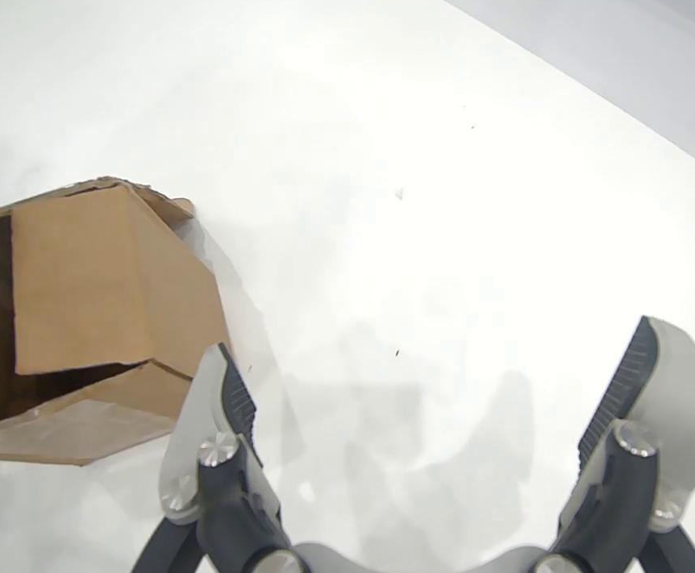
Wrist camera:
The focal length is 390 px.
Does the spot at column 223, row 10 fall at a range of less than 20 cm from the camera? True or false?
false
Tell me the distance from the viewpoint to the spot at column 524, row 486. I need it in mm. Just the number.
171
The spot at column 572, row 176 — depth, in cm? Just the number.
25.3
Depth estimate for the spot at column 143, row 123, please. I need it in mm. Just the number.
294
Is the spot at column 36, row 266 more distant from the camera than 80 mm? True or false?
true
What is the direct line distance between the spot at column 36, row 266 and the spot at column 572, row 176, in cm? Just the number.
29.4
